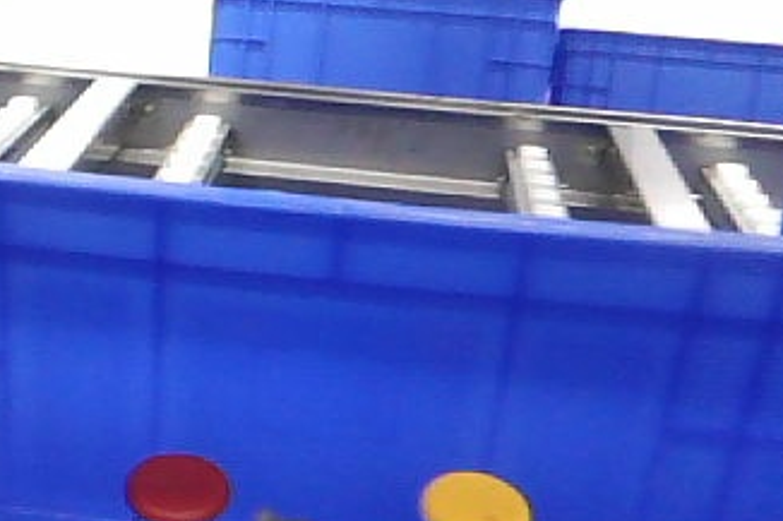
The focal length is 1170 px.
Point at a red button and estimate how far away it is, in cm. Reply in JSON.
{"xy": [181, 490], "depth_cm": 41.4}
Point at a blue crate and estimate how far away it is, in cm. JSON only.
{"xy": [363, 34], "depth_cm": 131.6}
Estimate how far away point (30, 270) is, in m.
0.459
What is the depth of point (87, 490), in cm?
49.9
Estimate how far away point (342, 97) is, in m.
1.040
